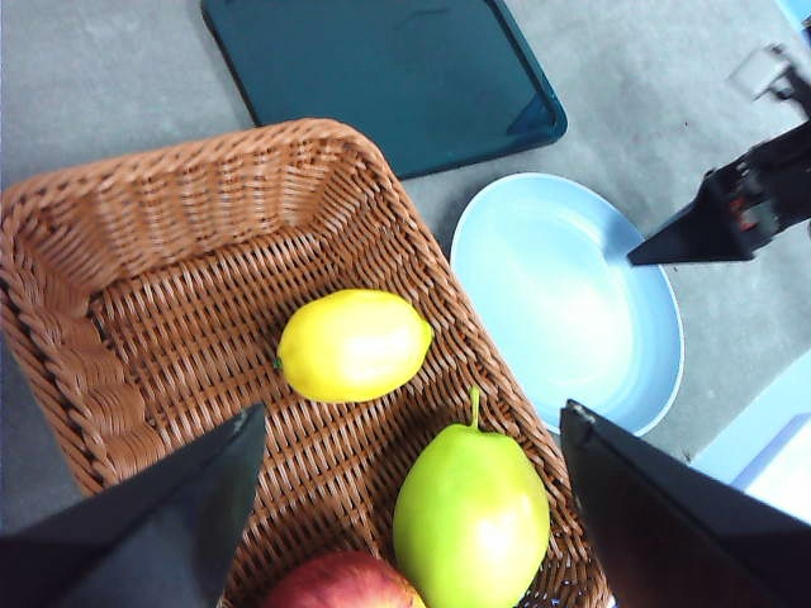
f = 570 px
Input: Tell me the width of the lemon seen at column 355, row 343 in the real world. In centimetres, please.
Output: Just about 7.7 centimetres.
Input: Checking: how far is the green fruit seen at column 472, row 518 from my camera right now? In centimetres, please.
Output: Roughly 26.1 centimetres from the viewpoint.
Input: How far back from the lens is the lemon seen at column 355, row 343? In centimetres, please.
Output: 27.4 centimetres.
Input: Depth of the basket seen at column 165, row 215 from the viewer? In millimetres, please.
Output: Close to 287 millimetres.
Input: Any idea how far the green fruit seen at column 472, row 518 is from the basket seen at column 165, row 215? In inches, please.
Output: 8.2 inches
